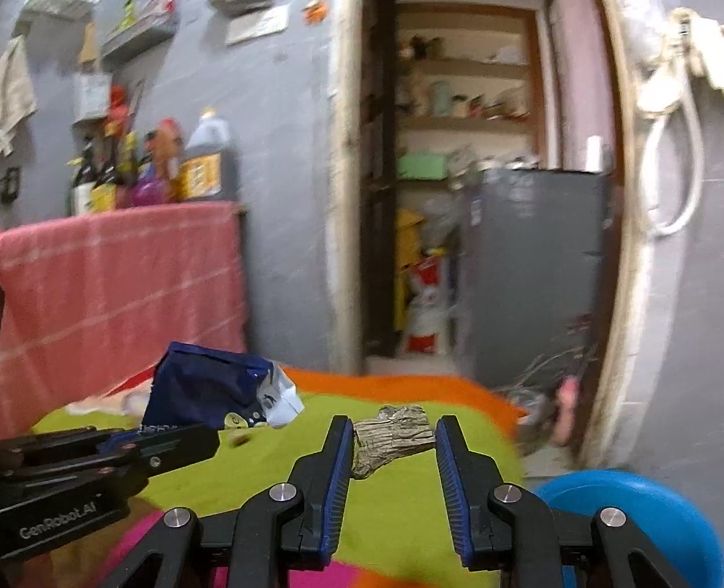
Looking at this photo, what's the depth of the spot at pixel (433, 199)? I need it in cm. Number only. 180.8
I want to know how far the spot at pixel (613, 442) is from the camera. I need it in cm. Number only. 73.5
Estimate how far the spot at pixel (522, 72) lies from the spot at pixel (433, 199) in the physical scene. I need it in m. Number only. 1.006
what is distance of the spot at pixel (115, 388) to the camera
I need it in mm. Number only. 385
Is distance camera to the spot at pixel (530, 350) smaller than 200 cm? yes
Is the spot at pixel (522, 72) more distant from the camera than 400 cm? no
